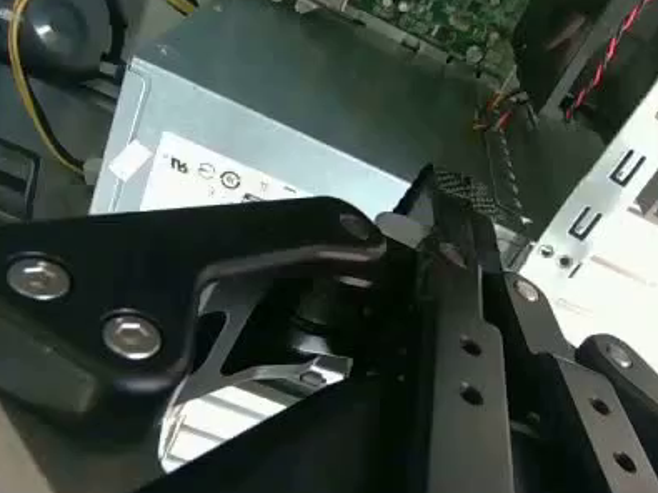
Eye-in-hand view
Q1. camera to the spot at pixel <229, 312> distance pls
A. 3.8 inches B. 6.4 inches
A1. A.

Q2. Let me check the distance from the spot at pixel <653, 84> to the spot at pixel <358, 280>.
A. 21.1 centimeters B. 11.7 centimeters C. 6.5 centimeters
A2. B.

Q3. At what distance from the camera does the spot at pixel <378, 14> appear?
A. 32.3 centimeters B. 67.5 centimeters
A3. A.

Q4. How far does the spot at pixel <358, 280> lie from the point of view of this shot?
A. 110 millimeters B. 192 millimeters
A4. A.

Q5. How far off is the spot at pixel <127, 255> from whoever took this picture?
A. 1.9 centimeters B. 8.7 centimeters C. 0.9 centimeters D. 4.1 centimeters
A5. B.

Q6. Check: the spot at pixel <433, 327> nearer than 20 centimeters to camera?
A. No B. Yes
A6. B.

